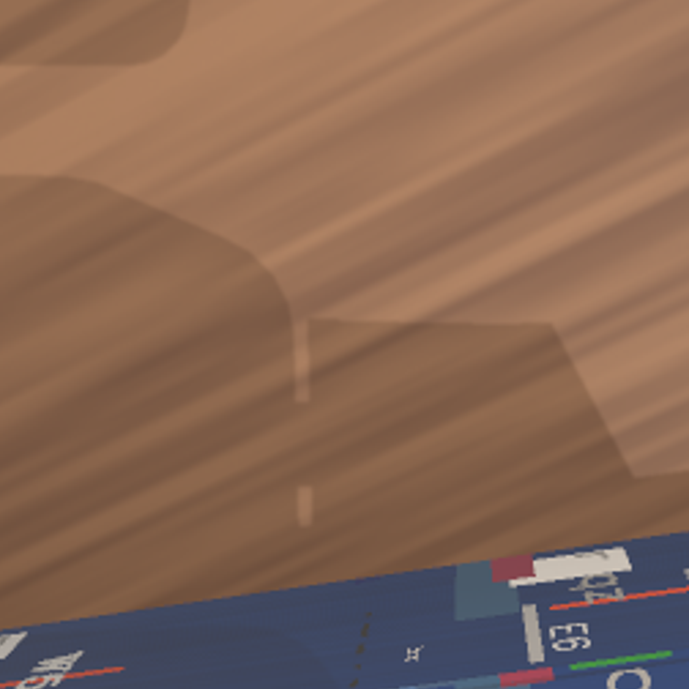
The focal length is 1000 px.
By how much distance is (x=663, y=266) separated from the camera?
12.3 cm

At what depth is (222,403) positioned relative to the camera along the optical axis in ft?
0.43

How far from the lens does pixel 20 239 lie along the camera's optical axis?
5.18 inches

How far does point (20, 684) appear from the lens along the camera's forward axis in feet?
0.40

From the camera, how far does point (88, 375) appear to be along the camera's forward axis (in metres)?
0.13

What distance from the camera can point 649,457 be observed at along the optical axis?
0.13 metres

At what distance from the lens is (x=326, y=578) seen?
0.441 feet

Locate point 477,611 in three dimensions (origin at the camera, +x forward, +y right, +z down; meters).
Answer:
(0.116, 0.016, 0.032)

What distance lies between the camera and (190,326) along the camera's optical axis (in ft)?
0.43

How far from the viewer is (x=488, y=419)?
12.8 centimetres
